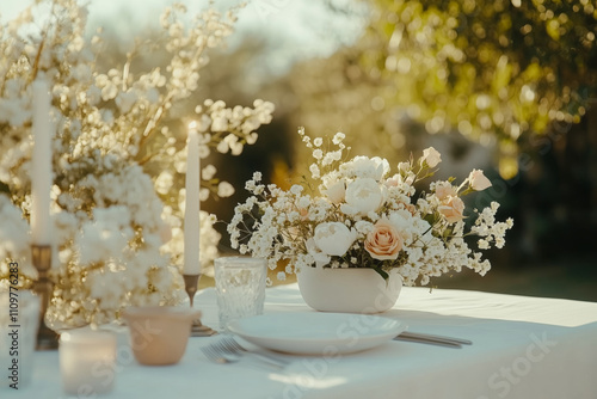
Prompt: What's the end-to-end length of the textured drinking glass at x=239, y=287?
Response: 0.11 m.

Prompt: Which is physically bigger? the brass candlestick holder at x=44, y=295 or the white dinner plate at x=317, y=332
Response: The white dinner plate.

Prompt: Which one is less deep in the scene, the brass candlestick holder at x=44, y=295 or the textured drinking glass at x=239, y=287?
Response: The brass candlestick holder.

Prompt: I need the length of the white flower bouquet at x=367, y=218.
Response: 0.44 m.

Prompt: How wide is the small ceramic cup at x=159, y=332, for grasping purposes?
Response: 0.09 m.

